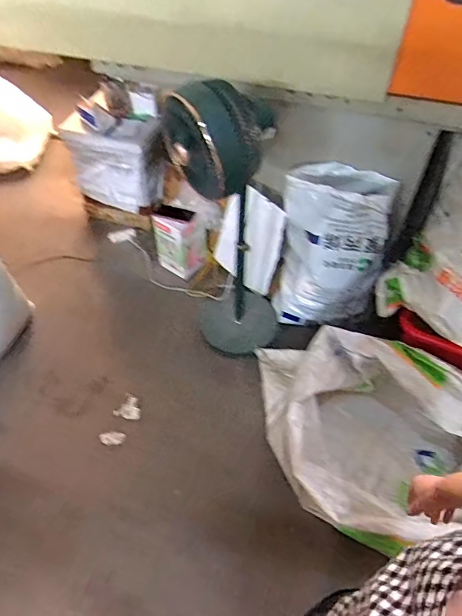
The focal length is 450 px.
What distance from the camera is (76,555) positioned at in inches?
50.68

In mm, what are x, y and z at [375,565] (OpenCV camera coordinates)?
(405, 724, 1254)

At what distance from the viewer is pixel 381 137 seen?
1412 millimetres

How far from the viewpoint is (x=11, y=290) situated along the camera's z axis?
1.74 metres

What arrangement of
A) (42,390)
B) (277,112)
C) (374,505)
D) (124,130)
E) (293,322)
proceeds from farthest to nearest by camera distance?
(124,130) > (293,322) > (42,390) > (277,112) > (374,505)

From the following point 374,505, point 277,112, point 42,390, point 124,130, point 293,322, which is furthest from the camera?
point 124,130

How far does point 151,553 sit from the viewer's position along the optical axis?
1320 mm

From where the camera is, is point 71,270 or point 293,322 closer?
point 293,322

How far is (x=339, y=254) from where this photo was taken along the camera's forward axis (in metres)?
1.52

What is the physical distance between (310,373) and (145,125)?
1.33 meters

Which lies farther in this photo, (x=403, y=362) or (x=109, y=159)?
(x=109, y=159)

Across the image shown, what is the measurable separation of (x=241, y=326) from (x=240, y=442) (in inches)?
18.20

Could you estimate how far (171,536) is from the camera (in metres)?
1.35

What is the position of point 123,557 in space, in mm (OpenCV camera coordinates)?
(-315, 730, 1305)

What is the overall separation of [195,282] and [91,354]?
0.52m

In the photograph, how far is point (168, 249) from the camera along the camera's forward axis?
189.8 centimetres

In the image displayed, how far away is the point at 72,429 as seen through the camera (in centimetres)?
150.8

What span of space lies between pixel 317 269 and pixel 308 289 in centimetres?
9.3

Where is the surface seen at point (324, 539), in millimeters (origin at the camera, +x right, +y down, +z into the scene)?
(278, 685, 1321)

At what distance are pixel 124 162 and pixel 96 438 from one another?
114.4 cm

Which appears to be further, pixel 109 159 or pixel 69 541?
pixel 109 159

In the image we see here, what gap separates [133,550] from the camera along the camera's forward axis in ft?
4.34

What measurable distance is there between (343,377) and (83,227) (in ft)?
4.99
